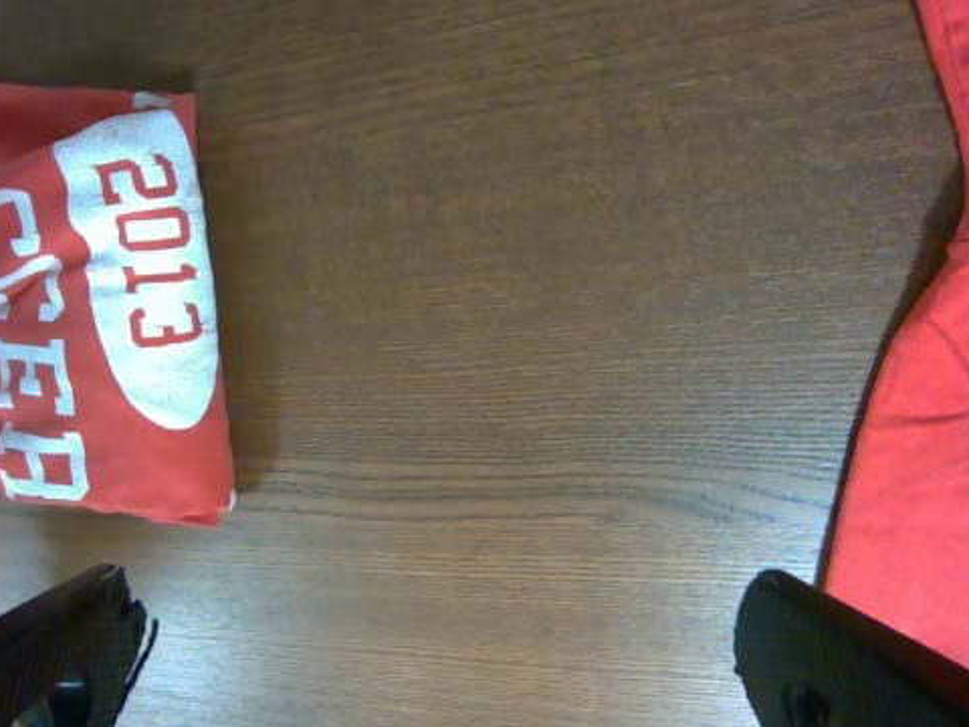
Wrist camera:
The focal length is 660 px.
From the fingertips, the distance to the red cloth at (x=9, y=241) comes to 11 in.
